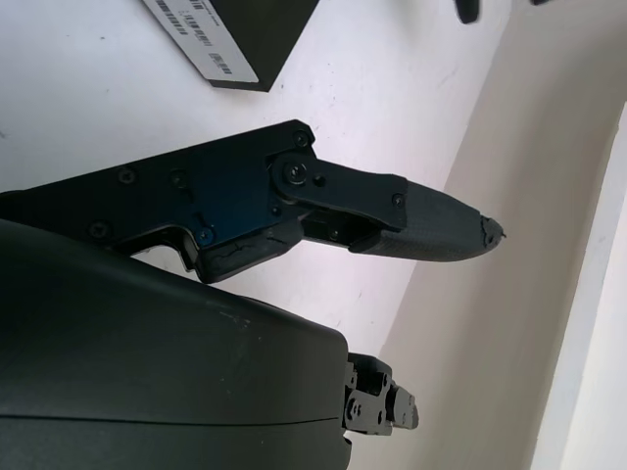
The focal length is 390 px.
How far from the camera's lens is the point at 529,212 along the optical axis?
813 millimetres

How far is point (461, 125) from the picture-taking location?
28.22 inches

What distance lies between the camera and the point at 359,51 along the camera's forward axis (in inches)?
13.35

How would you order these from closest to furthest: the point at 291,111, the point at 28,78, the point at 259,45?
the point at 28,78 < the point at 259,45 < the point at 291,111

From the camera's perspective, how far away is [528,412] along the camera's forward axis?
681mm

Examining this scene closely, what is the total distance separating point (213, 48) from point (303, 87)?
0.110m

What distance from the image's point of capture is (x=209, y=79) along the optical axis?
0.208 meters

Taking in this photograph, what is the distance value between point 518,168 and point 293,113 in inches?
29.38

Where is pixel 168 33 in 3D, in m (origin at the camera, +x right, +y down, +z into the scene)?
(-0.075, -0.098, 0.186)

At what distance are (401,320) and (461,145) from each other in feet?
1.185

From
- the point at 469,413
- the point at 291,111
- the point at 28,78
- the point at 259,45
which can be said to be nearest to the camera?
the point at 28,78

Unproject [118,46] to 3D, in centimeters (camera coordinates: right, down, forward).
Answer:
(-9.0, -8.4, 16.8)

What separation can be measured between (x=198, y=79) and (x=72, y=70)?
0.064 m

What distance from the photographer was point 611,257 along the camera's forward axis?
1.986ft

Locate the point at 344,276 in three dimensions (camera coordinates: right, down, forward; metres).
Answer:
(0.026, 0.046, 0.438)

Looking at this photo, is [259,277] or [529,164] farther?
[529,164]

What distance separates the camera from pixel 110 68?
168mm

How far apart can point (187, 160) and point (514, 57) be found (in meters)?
0.933

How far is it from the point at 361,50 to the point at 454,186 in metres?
0.496

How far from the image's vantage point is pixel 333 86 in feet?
1.046

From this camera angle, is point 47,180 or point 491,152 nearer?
point 47,180

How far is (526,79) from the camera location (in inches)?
32.87
